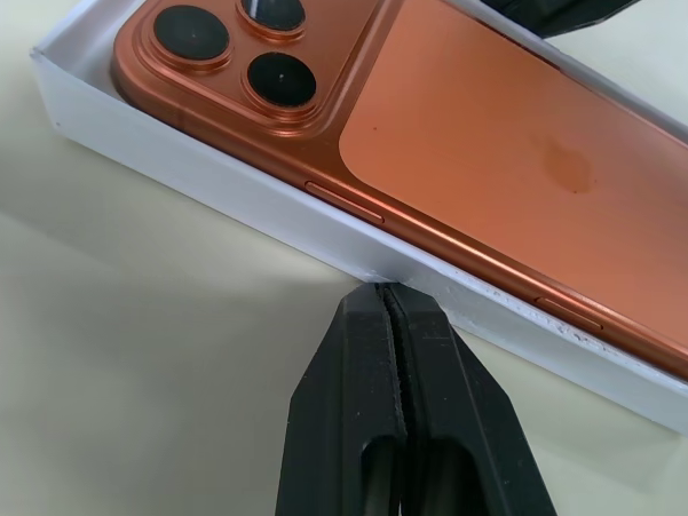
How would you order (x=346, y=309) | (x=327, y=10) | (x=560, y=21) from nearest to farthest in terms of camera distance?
(x=346, y=309) → (x=327, y=10) → (x=560, y=21)

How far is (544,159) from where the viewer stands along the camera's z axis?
110 mm

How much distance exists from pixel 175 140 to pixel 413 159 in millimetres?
47

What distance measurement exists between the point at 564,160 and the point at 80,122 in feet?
0.36

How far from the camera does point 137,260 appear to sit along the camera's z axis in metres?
0.09

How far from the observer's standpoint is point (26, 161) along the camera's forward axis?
0.300 feet

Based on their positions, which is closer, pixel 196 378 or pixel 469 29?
pixel 196 378

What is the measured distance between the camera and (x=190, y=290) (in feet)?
0.30

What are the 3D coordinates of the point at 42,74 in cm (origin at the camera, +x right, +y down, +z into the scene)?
(-5.3, -3.2, 7.7)

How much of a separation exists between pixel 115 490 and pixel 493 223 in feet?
0.28

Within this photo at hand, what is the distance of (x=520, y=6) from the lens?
14.2 cm

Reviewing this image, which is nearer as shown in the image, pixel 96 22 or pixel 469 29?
pixel 96 22

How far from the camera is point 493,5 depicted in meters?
0.15

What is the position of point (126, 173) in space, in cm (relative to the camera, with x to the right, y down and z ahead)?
(-4.6, -1.8, 9.5)

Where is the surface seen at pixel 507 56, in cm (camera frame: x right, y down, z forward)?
(4.6, -5.7, 12.7)

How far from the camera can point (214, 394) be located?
86mm

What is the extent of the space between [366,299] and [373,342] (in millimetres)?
16

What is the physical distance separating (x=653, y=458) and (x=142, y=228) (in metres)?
0.14

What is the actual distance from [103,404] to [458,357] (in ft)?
0.21

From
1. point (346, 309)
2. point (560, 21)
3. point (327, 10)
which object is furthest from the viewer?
point (560, 21)

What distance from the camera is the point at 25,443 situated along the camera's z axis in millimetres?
75

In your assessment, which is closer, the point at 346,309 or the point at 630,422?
the point at 346,309

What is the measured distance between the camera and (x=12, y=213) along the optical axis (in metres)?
0.09
